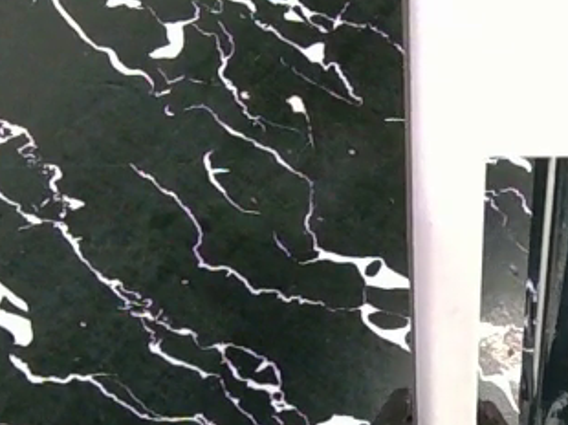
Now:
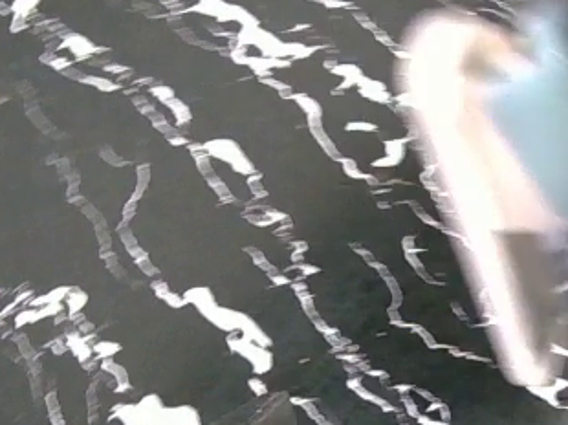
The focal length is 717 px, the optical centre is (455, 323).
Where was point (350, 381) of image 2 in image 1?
[153, 345]
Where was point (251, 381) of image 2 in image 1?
[13, 358]
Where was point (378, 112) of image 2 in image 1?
out of view
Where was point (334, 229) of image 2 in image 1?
[104, 147]
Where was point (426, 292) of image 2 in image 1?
[238, 224]
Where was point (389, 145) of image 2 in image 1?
[168, 29]
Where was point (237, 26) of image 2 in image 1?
out of view
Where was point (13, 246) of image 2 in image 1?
out of view
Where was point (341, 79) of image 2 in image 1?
out of view
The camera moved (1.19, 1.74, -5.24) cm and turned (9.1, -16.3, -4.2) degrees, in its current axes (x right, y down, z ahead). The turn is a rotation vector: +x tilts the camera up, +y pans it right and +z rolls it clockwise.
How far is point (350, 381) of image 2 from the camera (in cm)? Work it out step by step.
Match in image 1: (153, 345)
Lens distortion: small
Without the rotation = (153, 345) rotated by (-9.1, 16.3, 4.2) degrees = (366, 441)
Shift in y = 441 - 381 = 60 px
Pixels from centre = 441 - 323 = 118 px
Depth = (focal length * move down - pixels from centre * move ahead) / shift = (717 * 1.74 - 118 * (-5.24)) / 60 = (1247.58 - (-618.32)) / 60 = 1865.9 / 60 = 31.1 cm
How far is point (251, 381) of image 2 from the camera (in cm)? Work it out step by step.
Match in image 1: (13, 358)
Lens distortion: small
Without the rotation = (13, 358) rotated by (-9.1, 16.3, 4.2) degrees = (249, 441)
Shift in y = 441 - 381 = 60 px
Pixels from centre = 441 - 323 = 118 px
Depth = (focal length * move down - pixels from centre * move ahead) / shift = (717 * 1.74 - 118 * (-5.24)) / 60 = (1247.58 - (-618.32)) / 60 = 1865.9 / 60 = 31.1 cm
